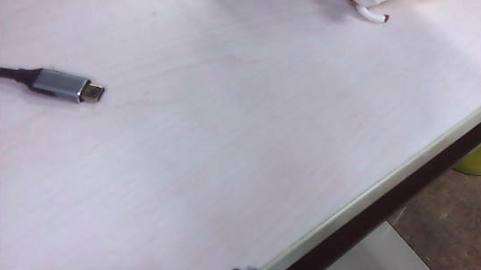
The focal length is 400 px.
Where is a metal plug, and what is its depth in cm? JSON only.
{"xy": [61, 83], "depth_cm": 17.4}
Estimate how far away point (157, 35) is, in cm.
20.3
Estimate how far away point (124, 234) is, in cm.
14.6
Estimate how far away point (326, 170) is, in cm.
16.5
